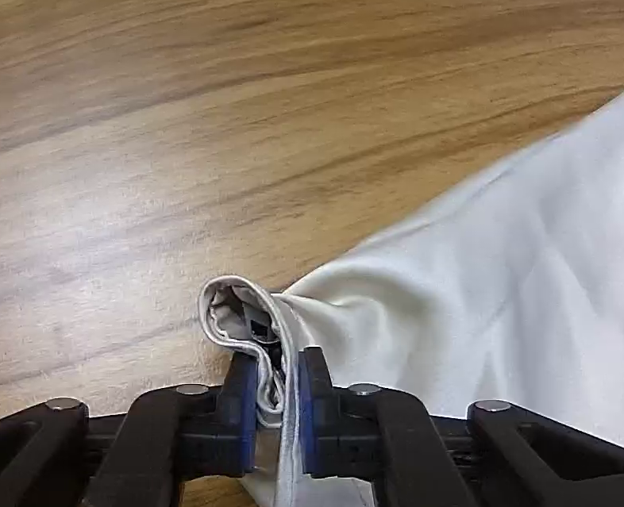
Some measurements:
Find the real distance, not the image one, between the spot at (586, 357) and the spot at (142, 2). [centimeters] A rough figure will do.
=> Just about 20 cm.
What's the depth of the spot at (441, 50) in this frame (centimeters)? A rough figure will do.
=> Around 22 cm.
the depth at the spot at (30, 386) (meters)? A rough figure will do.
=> Depth: 0.16 m.
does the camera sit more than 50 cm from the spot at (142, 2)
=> no
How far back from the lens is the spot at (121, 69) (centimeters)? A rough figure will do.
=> I'd say 19 cm.
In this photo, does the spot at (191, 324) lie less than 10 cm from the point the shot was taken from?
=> no
